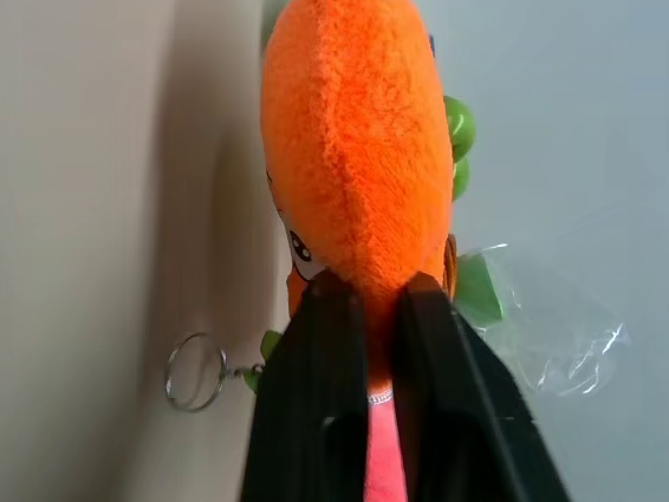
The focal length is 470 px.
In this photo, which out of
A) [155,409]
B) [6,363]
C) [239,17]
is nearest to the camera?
[6,363]

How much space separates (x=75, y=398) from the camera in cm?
7.5

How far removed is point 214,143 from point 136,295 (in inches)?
1.26

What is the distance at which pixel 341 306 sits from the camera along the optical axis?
3.00 inches

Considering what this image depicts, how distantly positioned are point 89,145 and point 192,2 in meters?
0.04

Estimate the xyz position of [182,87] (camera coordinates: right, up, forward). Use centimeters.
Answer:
(-2.7, 2.9, 8.2)

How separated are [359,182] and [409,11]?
0.132 ft

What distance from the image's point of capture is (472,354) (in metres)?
0.07

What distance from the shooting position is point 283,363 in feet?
0.23

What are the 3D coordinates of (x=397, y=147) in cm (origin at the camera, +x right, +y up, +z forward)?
(1.1, 1.8, 8.2)

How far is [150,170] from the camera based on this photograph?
0.248 ft

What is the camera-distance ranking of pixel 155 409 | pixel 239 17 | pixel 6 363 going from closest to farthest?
1. pixel 6 363
2. pixel 155 409
3. pixel 239 17

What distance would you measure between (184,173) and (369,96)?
3.5cm

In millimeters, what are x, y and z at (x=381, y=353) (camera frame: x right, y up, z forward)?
(8, -18, 83)

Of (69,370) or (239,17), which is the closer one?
(69,370)

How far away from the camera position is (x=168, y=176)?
0.261 feet

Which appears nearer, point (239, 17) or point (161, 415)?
point (161, 415)

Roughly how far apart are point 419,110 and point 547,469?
61 millimetres

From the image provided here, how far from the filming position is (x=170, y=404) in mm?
90

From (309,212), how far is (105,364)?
0.144 ft

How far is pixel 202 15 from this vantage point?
10.2cm

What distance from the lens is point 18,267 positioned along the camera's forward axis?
67mm
